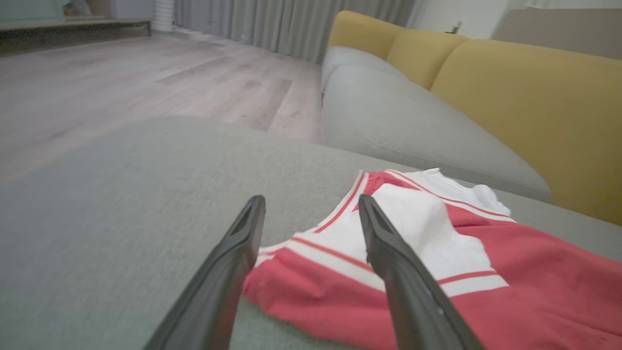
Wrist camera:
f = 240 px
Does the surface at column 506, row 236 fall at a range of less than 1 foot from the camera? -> Yes.
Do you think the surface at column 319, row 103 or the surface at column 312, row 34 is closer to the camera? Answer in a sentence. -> When the surface at column 319, row 103 and the surface at column 312, row 34 are compared by distance to the camera, the closer is the surface at column 319, row 103.
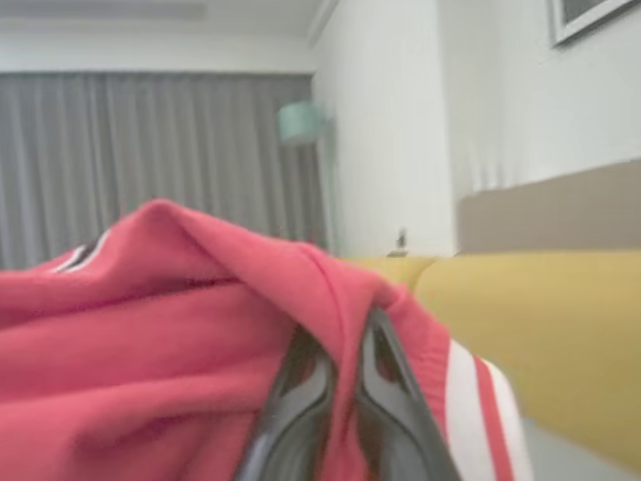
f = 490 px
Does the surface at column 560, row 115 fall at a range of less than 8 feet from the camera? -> Yes.
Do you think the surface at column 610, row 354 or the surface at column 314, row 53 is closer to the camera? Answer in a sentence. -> When the surface at column 610, row 354 and the surface at column 314, row 53 are compared by distance to the camera, the closer is the surface at column 610, row 354.
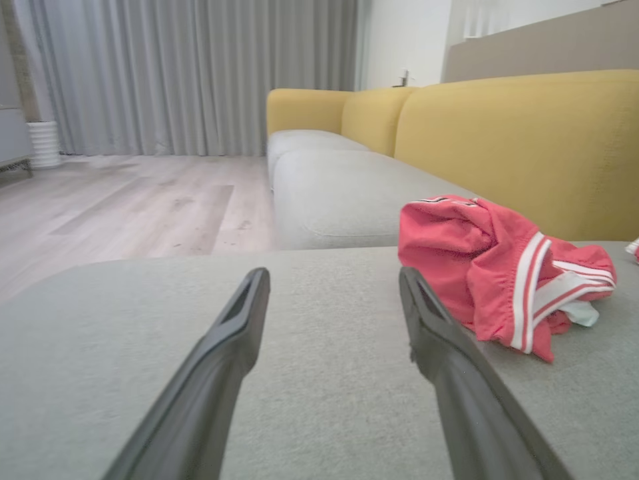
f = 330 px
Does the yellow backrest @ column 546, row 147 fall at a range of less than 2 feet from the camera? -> No.
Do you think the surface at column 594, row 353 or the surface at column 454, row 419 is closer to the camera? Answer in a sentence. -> When the surface at column 594, row 353 and the surface at column 454, row 419 are compared by distance to the camera, the closer is the surface at column 454, row 419.
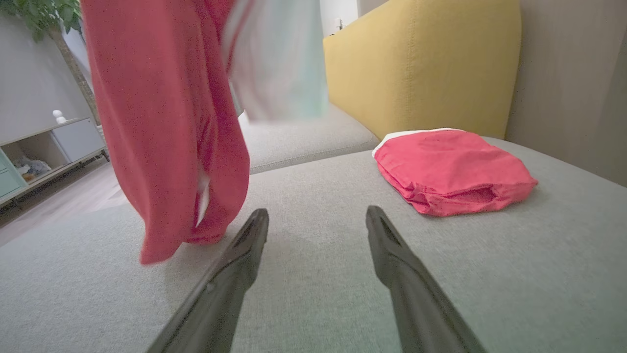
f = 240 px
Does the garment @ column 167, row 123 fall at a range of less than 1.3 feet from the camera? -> Yes.
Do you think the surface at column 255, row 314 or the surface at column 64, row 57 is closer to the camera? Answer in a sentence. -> When the surface at column 255, row 314 and the surface at column 64, row 57 are compared by distance to the camera, the closer is the surface at column 255, row 314.
